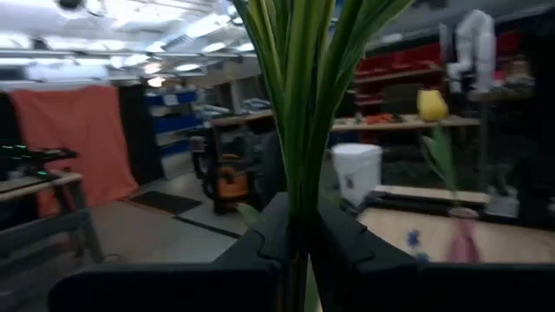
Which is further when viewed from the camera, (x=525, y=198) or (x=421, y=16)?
(x=421, y=16)

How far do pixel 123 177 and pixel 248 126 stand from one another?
216.5cm

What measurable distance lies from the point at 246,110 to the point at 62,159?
7.480 ft

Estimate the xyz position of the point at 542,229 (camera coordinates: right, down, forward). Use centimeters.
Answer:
(54.3, 14.6, 57.3)

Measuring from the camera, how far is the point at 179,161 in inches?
203.17

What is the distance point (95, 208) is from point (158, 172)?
1069 millimetres

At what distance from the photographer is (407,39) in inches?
141.31

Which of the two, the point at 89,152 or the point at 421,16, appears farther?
the point at 89,152

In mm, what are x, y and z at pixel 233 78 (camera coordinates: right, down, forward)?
(-891, -1563, 5480)

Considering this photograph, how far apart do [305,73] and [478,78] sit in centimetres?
255.5

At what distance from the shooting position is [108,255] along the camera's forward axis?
2.476 metres

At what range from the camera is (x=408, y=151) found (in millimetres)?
3056

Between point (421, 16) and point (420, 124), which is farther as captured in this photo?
point (421, 16)

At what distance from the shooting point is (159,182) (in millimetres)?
4664

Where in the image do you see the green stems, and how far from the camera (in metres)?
(299, 104), 0.082 metres

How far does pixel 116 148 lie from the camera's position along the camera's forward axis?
420.1cm

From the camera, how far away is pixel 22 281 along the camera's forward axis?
7.466 feet

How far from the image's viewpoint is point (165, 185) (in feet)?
14.599
